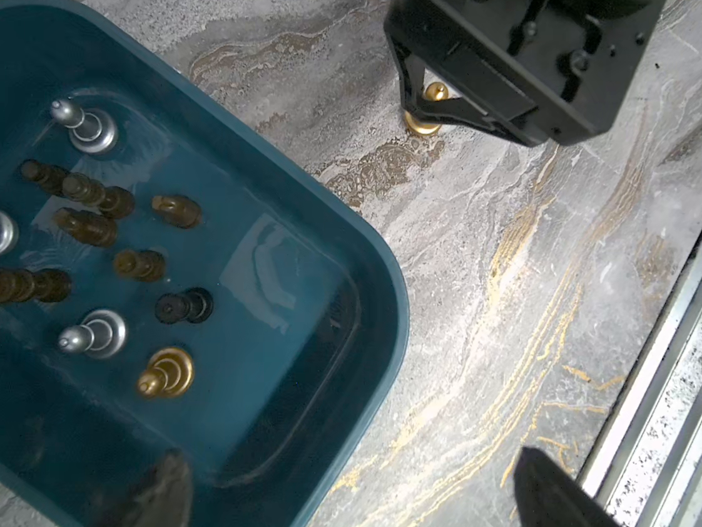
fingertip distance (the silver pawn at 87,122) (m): 0.222
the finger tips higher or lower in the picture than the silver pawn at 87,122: lower
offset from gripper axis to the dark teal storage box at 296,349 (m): 0.034 left, then 0.072 down
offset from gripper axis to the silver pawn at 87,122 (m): 0.144 left, then 0.037 up
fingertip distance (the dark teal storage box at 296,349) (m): 0.147
